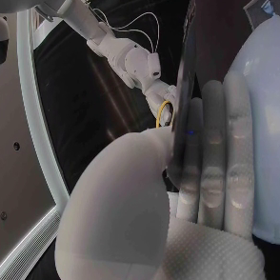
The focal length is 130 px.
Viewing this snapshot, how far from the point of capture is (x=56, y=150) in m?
1.272

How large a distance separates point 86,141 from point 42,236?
0.902 m

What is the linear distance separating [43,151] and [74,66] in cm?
76.5

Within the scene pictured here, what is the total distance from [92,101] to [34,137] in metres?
0.691

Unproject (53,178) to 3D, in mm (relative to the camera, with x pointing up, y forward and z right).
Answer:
(-311, 1209, -946)

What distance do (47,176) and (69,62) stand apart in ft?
3.149

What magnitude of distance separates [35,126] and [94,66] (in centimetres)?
78.4

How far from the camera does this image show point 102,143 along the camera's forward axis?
1.255 metres

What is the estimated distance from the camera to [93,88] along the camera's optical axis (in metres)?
1.188

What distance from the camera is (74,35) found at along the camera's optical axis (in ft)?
3.618

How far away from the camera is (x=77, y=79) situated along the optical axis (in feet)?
3.842

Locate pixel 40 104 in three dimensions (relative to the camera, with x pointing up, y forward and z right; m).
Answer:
(0.322, 1.160, -1.062)

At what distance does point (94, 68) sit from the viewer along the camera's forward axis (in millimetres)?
1159

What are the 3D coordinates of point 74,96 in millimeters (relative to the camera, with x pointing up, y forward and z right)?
(351, 1194, -648)

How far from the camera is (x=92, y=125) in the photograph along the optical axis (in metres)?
1.234

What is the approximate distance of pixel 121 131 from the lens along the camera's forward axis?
121.4 centimetres

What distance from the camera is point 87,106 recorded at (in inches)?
47.62

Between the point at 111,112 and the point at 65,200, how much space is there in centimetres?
95.9
